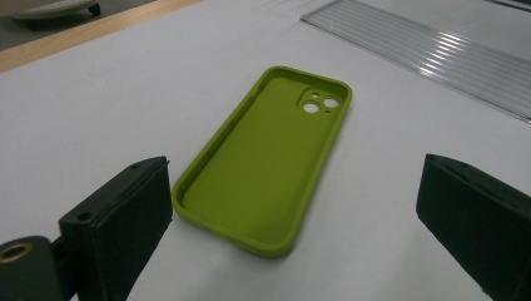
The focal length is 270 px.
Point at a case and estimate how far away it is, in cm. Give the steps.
Pixel: (263, 163)
Edges: (217, 133), (318, 176)
Size in pixels = √((318 − 217)² + (176 − 133)²) = 110 px
Real size ≈ 7.7 cm
Depth = focal length × real size / size in pixels = 270 × 7.7 / 110 = 18.9 cm
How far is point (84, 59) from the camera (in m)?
0.268
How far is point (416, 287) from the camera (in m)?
0.135
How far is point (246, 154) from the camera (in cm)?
19.0
